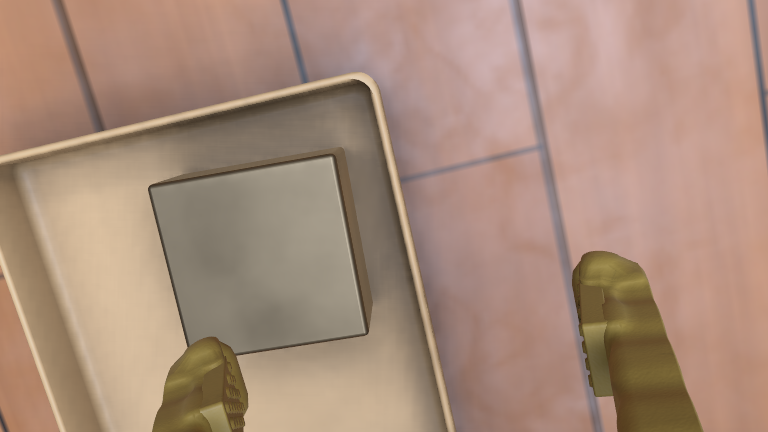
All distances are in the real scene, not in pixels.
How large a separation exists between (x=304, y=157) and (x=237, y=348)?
0.253 feet

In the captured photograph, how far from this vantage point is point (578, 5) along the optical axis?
0.763 ft

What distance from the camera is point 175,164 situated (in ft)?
0.801

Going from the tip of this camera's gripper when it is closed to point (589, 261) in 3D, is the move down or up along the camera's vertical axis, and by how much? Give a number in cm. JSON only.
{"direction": "up", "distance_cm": 2.2}

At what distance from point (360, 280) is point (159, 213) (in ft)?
0.254

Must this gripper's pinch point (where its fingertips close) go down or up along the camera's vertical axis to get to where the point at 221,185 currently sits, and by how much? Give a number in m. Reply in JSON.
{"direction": "up", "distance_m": 0.045}

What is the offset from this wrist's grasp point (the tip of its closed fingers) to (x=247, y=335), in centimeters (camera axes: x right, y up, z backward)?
(-5.8, -1.1, -5.0)

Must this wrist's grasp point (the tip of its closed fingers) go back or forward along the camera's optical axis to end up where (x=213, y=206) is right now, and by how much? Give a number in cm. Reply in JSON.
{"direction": "forward", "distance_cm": 4.1}

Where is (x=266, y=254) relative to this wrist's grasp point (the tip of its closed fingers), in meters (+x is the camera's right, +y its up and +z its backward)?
(-0.049, 0.020, -0.044)

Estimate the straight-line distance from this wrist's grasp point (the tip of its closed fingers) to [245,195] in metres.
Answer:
0.081

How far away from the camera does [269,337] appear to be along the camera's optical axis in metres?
0.220

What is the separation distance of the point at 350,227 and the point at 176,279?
0.222ft

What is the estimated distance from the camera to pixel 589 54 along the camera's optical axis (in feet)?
0.774

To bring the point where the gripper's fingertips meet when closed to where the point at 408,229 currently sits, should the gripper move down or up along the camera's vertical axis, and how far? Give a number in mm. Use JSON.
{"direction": "up", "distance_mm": 29}

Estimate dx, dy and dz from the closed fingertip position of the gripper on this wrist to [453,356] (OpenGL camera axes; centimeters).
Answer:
(2.5, -2.9, -9.2)

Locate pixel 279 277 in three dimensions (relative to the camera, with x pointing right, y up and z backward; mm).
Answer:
(-39, -23, -216)

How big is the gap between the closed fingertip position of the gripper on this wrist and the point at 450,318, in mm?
93

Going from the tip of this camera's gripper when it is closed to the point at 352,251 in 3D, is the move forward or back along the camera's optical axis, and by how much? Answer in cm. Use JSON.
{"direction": "forward", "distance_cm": 4.4}

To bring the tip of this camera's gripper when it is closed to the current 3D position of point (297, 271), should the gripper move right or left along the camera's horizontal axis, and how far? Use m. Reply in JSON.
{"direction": "left", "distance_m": 0.038}

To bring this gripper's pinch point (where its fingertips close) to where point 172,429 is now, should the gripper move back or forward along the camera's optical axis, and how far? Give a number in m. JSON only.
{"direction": "back", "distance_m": 0.040}
